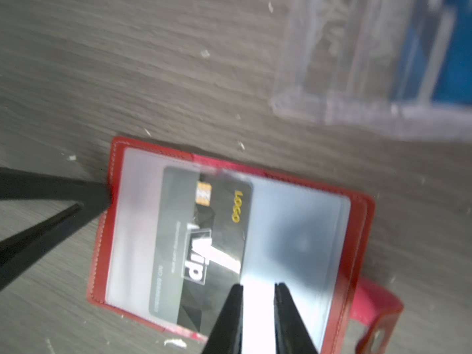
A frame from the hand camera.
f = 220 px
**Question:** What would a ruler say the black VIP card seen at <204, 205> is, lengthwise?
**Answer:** Around 8.8 cm.

